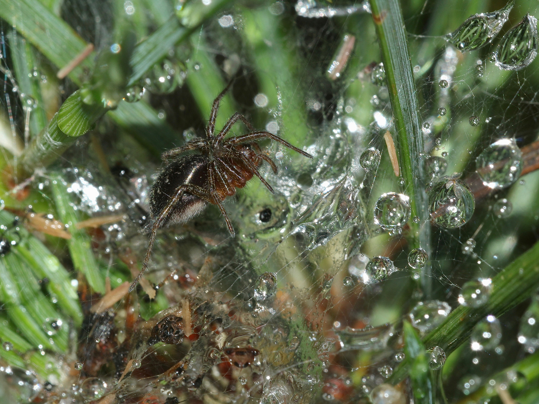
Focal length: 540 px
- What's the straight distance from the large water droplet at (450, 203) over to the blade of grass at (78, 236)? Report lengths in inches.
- Best guess: 0.8 inches.
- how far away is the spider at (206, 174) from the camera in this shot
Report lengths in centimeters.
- 3.0 centimeters or so.
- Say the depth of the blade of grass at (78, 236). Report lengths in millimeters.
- Approximately 29 millimeters.
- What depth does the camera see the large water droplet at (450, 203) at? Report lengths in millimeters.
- Estimated at 24 millimeters.
